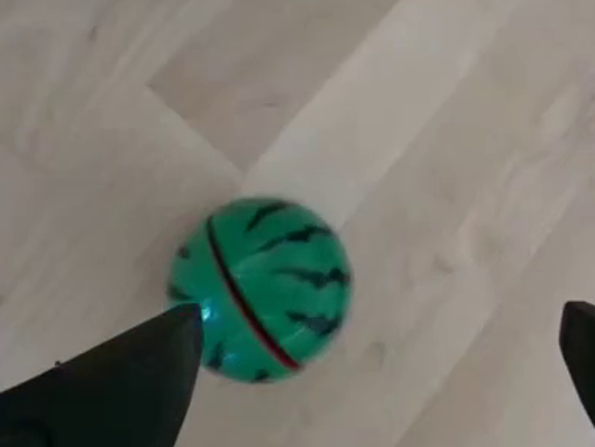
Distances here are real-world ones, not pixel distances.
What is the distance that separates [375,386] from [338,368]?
0.023 m

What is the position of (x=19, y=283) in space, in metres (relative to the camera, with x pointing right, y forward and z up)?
(-0.095, 0.179, -0.021)

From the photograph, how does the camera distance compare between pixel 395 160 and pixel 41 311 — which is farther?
pixel 395 160

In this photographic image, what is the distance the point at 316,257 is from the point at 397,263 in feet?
0.275

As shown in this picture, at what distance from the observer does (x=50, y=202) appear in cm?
18.0

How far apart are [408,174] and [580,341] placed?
14.2cm

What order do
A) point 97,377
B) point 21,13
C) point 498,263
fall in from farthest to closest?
point 498,263
point 21,13
point 97,377

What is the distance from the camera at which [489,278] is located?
25.0 centimetres

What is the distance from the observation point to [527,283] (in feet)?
0.849

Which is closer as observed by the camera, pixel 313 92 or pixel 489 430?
pixel 313 92

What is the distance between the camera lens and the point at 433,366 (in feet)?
0.796

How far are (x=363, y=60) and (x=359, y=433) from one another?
0.168 metres

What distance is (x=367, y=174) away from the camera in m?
0.221

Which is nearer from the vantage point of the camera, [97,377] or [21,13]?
[97,377]

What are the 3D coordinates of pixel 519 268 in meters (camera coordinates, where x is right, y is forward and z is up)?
(0.116, 0.256, -0.023)

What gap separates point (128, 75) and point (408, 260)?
13.9 cm

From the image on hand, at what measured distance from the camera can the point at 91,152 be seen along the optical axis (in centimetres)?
18.3

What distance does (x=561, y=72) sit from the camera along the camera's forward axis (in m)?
0.254

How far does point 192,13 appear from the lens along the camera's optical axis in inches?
7.49

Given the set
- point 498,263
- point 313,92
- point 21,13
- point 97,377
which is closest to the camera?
point 97,377

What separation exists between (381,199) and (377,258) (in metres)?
0.027

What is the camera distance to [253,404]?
212 millimetres

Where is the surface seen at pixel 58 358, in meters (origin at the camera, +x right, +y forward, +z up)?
(-0.085, 0.186, -0.048)
